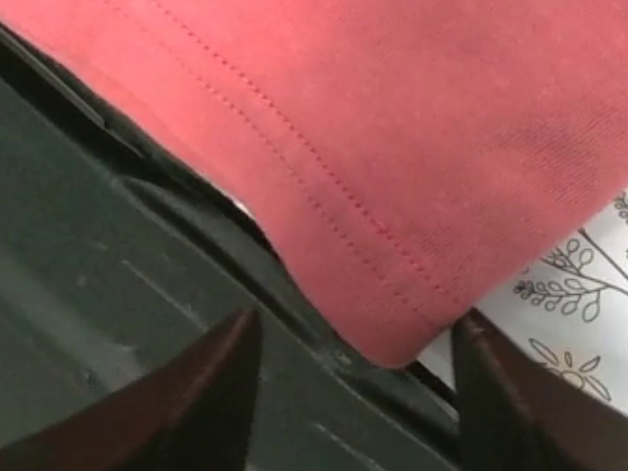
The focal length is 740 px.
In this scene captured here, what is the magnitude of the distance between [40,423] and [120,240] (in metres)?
0.08

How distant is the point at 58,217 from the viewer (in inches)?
7.35

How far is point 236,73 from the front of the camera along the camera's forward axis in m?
0.14

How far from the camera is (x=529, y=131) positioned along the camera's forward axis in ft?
0.40

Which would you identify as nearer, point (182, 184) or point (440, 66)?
point (440, 66)

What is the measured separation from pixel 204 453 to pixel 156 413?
0.53 inches

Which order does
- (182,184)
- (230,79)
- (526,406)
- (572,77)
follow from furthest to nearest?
(182,184), (230,79), (572,77), (526,406)

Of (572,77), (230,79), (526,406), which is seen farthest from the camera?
(230,79)

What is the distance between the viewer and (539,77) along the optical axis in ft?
0.38

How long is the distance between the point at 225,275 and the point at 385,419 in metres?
0.05

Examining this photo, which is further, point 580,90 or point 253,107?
point 253,107

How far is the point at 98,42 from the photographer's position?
0.483 feet

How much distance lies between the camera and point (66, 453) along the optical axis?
7.8 cm

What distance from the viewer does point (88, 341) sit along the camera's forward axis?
20.1cm

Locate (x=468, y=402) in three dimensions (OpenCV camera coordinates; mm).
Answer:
(28, 30, 130)

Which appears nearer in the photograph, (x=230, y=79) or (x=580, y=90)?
(x=580, y=90)

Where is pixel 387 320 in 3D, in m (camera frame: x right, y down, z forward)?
(0.014, 0.016, 0.142)

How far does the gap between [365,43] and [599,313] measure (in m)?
0.07

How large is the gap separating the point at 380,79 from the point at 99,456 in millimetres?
78

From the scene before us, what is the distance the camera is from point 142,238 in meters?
0.18

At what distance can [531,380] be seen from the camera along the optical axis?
10.1 cm

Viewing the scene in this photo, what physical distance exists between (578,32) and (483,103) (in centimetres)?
1.9

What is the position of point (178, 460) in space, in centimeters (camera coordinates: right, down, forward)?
(-1.6, 2.7, 8.9)
